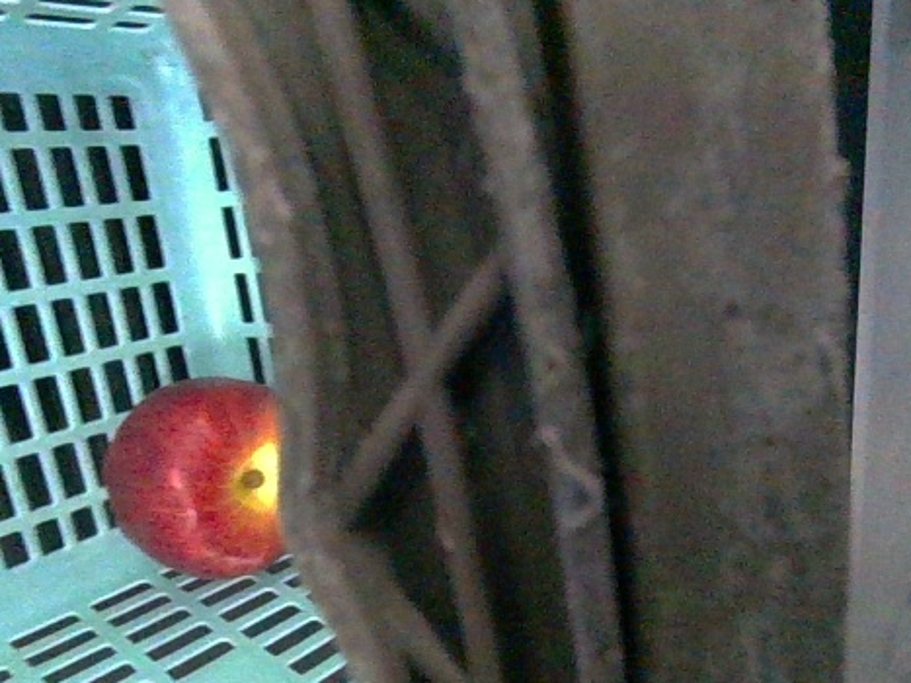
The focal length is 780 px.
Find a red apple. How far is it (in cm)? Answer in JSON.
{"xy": [199, 477], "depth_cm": 26.4}
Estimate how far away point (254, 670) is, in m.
0.254
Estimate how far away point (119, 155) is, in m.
0.284
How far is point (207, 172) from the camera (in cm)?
30.6
